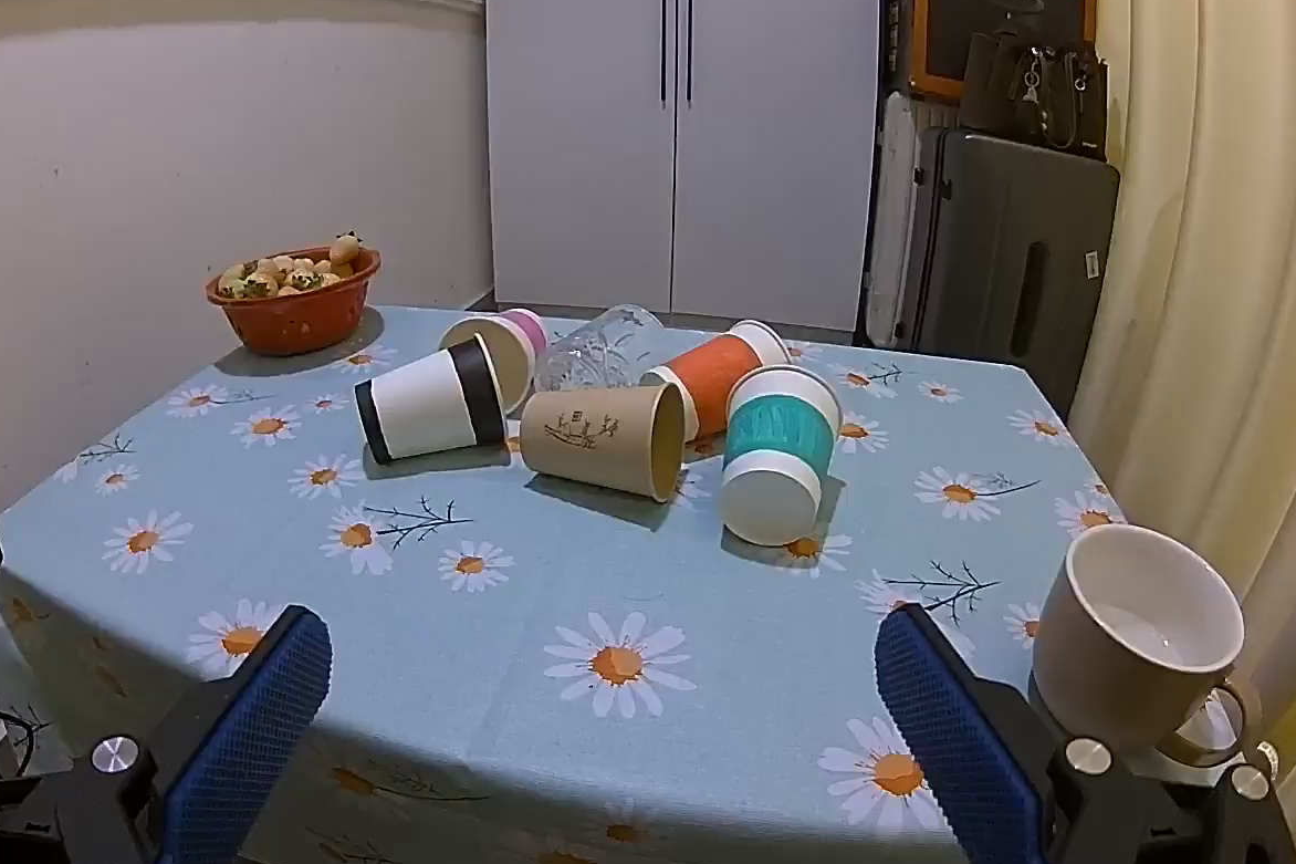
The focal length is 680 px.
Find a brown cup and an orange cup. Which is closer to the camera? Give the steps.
Brown cup: pixel (620, 438), depth ≈ 37.9 cm
Orange cup: pixel (725, 358), depth ≈ 45.5 cm
Comparison: 37.9 < 45.5
Answer: brown cup
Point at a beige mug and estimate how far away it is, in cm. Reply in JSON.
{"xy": [1143, 628], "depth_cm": 25.0}
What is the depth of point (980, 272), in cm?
111.0
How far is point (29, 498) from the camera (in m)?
0.390
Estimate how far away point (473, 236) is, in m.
1.807
